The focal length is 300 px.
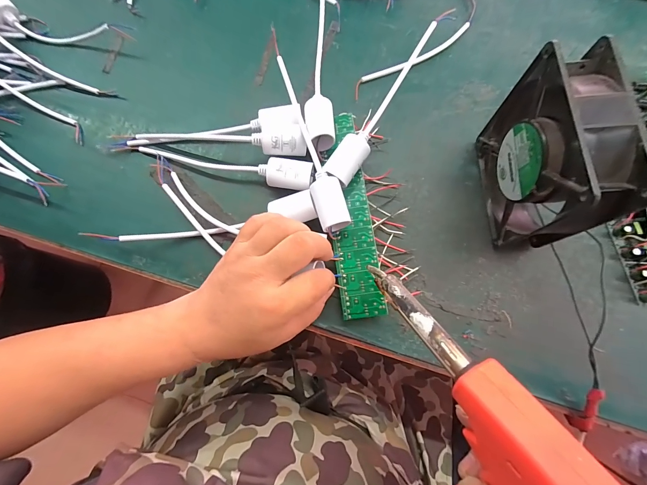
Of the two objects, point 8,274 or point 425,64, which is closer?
point 425,64

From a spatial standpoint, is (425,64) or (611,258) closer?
(611,258)

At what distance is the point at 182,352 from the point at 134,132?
0.820 ft

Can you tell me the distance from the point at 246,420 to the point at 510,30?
1.675ft

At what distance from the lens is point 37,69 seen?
334mm

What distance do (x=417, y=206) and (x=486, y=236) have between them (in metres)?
0.07

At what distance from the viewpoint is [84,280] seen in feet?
2.69

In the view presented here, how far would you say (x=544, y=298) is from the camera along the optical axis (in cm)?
27.5

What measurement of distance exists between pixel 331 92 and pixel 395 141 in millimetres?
91

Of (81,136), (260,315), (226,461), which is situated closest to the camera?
(260,315)

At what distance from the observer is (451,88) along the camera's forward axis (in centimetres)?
33.6

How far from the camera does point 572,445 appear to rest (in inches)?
5.35

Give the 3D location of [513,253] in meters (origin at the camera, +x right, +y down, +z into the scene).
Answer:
(0.182, 0.011, 0.289)

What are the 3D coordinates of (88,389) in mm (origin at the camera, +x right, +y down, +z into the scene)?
(-176, 110, 218)

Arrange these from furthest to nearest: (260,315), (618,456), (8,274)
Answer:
(618,456) → (8,274) → (260,315)

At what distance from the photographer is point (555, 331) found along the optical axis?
268 mm

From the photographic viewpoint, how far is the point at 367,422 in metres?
0.31

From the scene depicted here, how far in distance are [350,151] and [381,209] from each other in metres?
0.07

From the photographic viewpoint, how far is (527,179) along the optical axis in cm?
23.3

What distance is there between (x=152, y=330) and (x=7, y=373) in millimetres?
101

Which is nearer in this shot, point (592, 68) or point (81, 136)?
point (592, 68)

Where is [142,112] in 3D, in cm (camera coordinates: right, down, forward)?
(-20.4, -14.7, 33.5)

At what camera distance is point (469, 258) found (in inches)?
11.31
